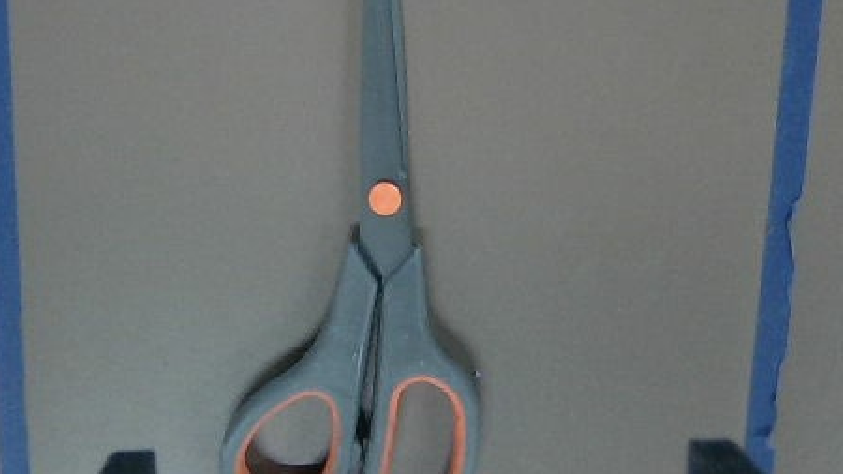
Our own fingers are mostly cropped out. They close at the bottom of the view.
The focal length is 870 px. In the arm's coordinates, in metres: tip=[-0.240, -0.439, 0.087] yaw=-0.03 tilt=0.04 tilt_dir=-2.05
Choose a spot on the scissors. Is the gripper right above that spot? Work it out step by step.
Scissors: pixel (375, 343)
Going straight down, the gripper lands at: (400, 294)
Offset right in the picture ≈ -0.007 m
Offset up in the picture ≈ -0.017 m
Picture right, in the arm's axes = (cos(yaw), sin(yaw)) = (cos(-0.03), sin(-0.03)) = (1.000, -0.030)
Picture up, in the arm's axes = (-sin(yaw), cos(yaw)) = (0.030, 1.000)
Move = offset right × picture right + offset up × picture up = -0.007 × (1.000, -0.030) + (-0.017) × (0.030, 1.000) = (-0.008, -0.017) m
Goal = tip + move = (-0.240, -0.439) + (-0.008, -0.017) = (-0.248, -0.456) m
Distance to move = √((-0.008)² + (-0.017)²) = 0.019 m
Lined up (within 0.02 m)? 0.019 < 0.02, so yes
